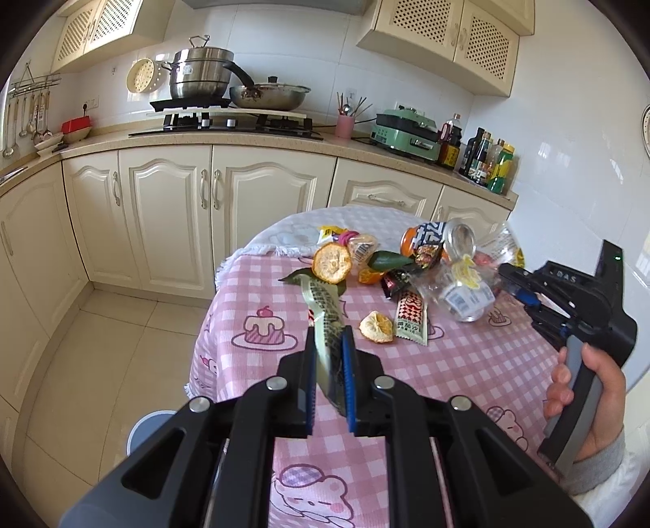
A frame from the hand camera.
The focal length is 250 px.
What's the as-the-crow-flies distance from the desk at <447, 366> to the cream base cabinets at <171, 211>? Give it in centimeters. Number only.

94.7

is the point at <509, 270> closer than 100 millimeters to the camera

No.

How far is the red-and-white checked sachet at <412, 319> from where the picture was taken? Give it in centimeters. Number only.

25.3

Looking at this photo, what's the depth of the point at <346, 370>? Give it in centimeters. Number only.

8.6

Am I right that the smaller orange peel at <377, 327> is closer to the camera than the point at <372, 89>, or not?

Yes.

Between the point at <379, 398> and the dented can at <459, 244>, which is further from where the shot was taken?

dented can at <459, 244>

